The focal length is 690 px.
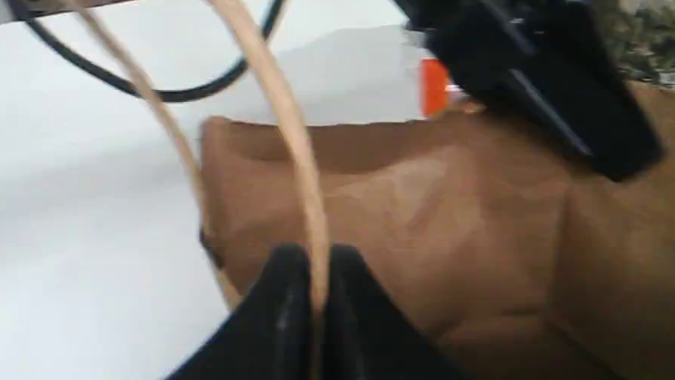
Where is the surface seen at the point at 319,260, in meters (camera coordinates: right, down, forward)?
(-0.003, 0.011, 0.109)

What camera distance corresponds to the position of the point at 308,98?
68.7 cm

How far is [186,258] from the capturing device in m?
0.524

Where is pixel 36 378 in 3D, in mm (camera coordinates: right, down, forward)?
(-194, 121, 452)

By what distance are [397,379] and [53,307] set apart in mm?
475

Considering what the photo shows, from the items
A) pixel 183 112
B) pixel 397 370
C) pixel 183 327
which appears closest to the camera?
pixel 397 370

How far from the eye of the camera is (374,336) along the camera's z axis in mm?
86

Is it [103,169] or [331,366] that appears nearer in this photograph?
[331,366]

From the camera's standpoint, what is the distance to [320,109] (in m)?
0.671

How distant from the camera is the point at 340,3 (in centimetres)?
85.8

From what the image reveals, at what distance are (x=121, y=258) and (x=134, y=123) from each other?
187mm

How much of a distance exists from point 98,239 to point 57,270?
0.130 feet

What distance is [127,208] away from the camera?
0.575m

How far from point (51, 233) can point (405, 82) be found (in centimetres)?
36.4

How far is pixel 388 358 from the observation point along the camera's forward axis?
8.0cm

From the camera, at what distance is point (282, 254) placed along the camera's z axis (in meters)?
0.112

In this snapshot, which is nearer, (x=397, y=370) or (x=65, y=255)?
(x=397, y=370)

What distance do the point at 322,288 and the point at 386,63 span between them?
648 mm

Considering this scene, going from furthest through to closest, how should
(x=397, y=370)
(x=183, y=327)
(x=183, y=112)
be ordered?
1. (x=183, y=112)
2. (x=183, y=327)
3. (x=397, y=370)

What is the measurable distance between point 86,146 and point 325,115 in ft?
0.751

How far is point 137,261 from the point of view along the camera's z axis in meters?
0.526

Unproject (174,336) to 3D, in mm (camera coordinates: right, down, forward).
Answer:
(-109, 98, 469)
